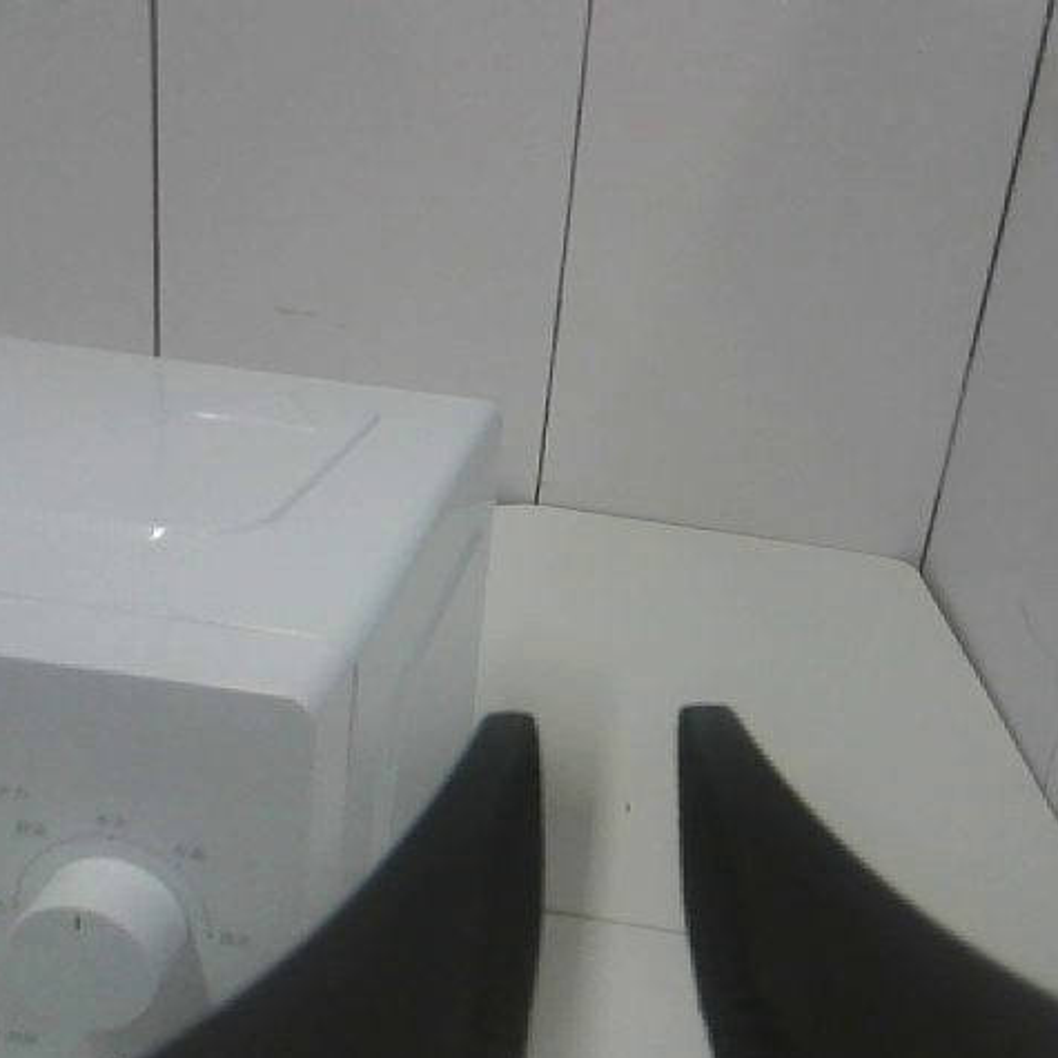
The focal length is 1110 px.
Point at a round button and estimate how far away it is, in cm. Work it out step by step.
Pixel: (96, 941)
Edges: (45, 1016), (146, 872)
Apparent size = sqrt((146 - 45)^2 + (1016 - 872)^2) = 176 px
Physical size: about 3.9 cm
Distance from the camera = focal length * physical size / apparent size = 1110 * 3.9 / 176 = 24.6 cm
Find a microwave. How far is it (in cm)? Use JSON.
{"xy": [185, 589], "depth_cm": 28.6}
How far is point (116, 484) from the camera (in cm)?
34.4
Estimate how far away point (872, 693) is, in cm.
81.5
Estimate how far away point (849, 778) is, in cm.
70.6
